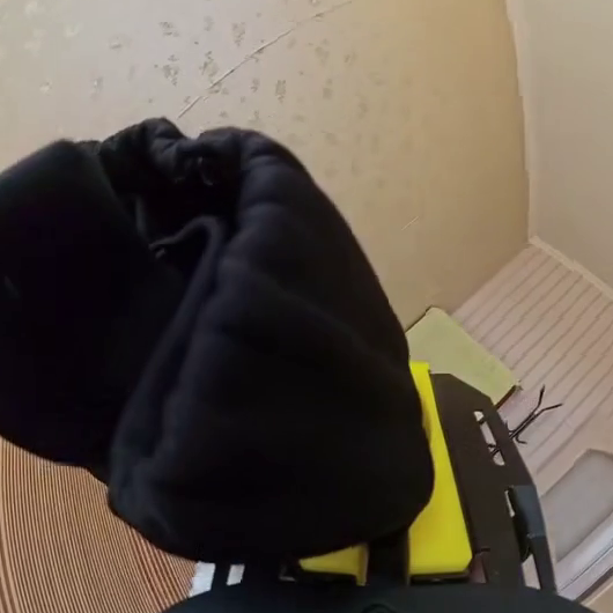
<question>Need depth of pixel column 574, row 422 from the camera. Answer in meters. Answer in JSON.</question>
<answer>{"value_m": 1.74}</answer>
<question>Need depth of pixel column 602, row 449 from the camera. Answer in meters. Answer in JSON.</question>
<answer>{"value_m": 1.52}</answer>
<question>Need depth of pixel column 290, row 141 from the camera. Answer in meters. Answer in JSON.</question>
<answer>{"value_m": 1.39}</answer>
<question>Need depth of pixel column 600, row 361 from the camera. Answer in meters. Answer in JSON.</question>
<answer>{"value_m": 1.78}</answer>
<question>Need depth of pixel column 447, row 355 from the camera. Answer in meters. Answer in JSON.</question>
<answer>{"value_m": 2.44}</answer>
